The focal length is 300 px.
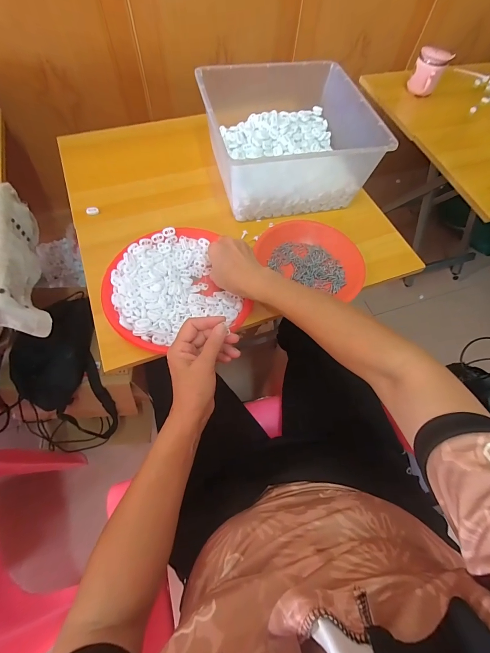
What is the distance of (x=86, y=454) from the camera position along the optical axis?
2.694 feet

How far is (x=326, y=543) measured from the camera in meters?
0.295

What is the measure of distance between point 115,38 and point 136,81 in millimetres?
89

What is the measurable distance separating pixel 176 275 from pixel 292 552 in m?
0.408

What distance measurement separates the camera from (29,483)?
34.69 inches

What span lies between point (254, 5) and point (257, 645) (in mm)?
1132

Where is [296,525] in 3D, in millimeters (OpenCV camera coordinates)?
(54, 207, 311)

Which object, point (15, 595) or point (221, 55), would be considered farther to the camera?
point (221, 55)

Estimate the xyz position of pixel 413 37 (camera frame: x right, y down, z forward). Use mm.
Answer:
(510, -873, 900)

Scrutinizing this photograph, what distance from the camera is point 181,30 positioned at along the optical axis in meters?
0.735

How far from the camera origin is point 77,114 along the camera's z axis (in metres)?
0.806

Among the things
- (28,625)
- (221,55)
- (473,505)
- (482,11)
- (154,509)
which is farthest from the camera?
(482,11)

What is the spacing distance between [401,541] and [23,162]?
1271 millimetres

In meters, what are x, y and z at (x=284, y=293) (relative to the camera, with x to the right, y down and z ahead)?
(0.051, -0.042, 0.381)

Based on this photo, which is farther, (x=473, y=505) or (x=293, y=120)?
(x=293, y=120)

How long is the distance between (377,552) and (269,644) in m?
0.116

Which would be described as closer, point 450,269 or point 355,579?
point 355,579

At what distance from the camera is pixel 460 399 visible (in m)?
0.270

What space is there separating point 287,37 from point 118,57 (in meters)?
0.440

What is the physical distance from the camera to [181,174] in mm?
659

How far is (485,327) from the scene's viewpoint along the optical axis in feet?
3.507

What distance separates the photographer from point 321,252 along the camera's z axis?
56.0 centimetres

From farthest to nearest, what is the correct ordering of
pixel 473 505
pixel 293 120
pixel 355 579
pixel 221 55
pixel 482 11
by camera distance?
pixel 482 11 > pixel 221 55 > pixel 293 120 > pixel 355 579 > pixel 473 505
